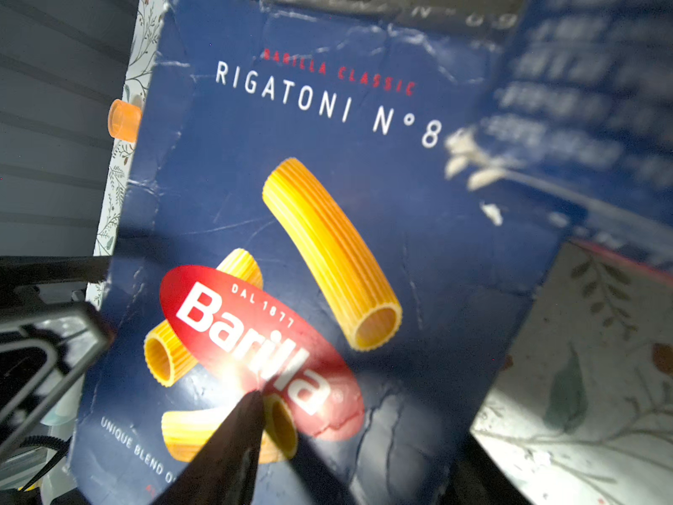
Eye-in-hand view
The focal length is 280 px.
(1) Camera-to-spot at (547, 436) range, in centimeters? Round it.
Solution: In camera coordinates, the spot at (547, 436) has a depth of 11 cm.
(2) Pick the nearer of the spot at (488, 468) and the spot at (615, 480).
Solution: Of the spot at (488, 468) and the spot at (615, 480), the lower depth value goes to the spot at (488, 468).
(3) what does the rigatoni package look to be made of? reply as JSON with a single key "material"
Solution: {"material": "cardboard"}
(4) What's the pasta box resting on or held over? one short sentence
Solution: The pasta box is over a white surface with a leafy plant pattern.
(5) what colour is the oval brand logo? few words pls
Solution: Red with white lettering
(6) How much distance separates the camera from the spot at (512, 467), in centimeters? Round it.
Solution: The z-distance from the camera to the spot at (512, 467) is 11 cm.
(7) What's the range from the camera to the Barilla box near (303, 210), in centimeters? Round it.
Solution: Looking through the camera, the Barilla box near (303, 210) is about 8 cm away.
